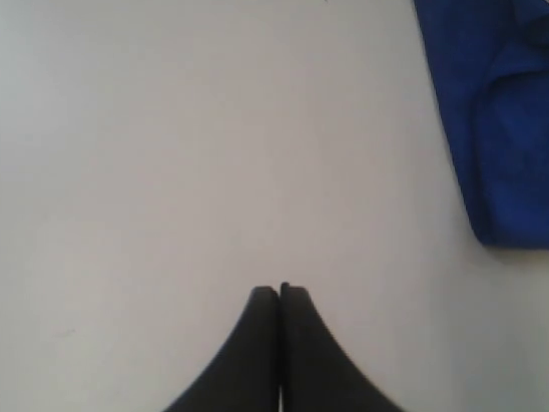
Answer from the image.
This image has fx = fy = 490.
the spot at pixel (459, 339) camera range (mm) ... 347
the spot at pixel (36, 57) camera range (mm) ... 389
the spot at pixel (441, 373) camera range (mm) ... 339
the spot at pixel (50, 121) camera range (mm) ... 375
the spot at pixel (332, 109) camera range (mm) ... 393
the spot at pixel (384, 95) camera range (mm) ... 400
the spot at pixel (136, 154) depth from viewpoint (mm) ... 372
